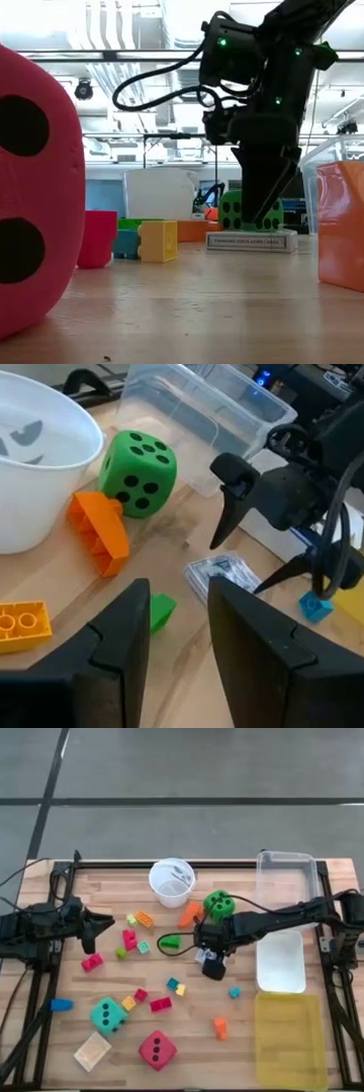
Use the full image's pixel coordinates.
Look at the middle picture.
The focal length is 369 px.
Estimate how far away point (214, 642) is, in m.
0.098
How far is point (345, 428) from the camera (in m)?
0.284
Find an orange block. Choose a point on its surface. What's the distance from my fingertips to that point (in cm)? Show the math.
Where the fingertips would meet: at (182, 591), depth ≈ 11.0 cm
Orange block: at (100, 533), depth ≈ 37.4 cm
Forward = object depth − fingertip depth = 37.4 − 11.0 = 26.4 cm
Right of the fingertips ≈ -5.9 cm
Down from the fingertips ≈ -1.3 cm
Total distance = √(forward² + right² + down²) = √(26.4² + (-5.9)² + (-1.3)²) = 27.1 cm
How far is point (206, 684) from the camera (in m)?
0.337
